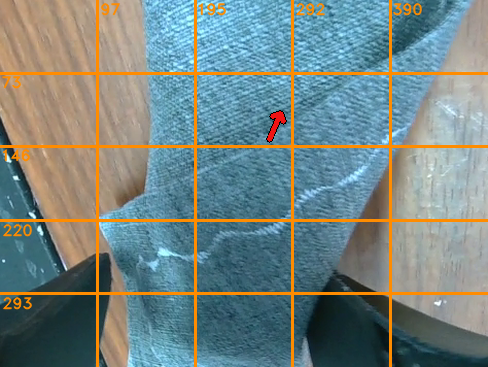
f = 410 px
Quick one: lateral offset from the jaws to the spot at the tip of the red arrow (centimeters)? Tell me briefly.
Best guess: 2 cm right.
